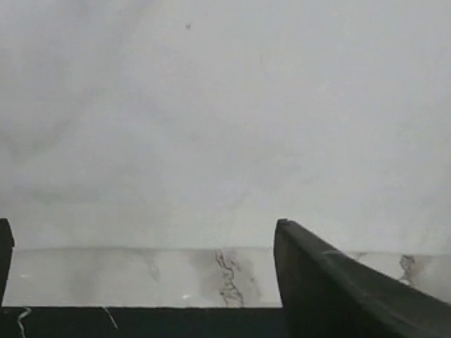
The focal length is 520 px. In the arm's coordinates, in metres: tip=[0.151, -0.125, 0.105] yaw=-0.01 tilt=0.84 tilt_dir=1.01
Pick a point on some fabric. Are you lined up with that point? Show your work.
Fabric: pixel (236, 40)
Where the gripper would land if it went straight down: (43, 180)
Error right in the image: about 0.103 m
Error up in the image: about 0.063 m
Image right, in the arm's axes = (cos(yaw), sin(yaw)) = (cos(-0.01), sin(-0.01)) = (1.000, -0.010)
Image up, in the arm's axes = (-sin(yaw), cos(yaw)) = (0.010, 1.000)
Move = error right * image right + error up * image up = 0.103 * (1.000, -0.010) + 0.063 * (0.010, 1.000) = (0.104, 0.062) m
Goal = tip + move = (0.151, -0.125) + (0.104, 0.062) = (0.255, -0.063) m
Length of the move = sqrt(0.104^2 + 0.062^2) = 0.121 m
Lined up (within 0.02 m)? 0.121 >= 0.02, so no
